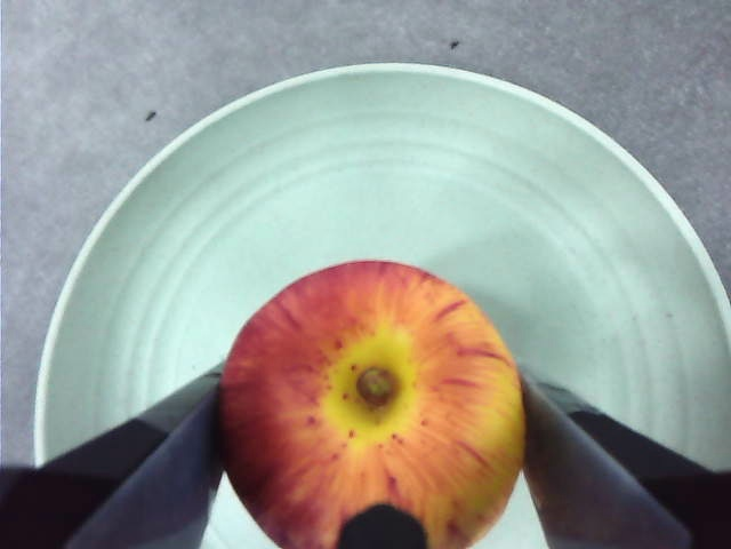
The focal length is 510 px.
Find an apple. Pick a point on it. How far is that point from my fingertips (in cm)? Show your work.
Where the fingertips would meet: pixel (374, 372), depth: about 13.4 cm
Apple: pixel (371, 383), depth: about 10.2 cm
Forward = object depth - fingertip depth = 10.2 - 13.4 = -3.2 cm
Right of the fingertips: about 0.0 cm
Down from the fingertips: about -0.4 cm
Distance = sqrt(forward^2 + right^2 + down^2) = sqrt((-3.2)^2 + 0.0^2 + (-0.4)^2) = 3.2 cm
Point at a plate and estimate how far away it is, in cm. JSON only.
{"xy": [450, 172], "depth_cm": 18.1}
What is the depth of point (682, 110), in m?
0.178
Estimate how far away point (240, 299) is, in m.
0.180
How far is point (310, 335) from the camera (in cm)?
10.5
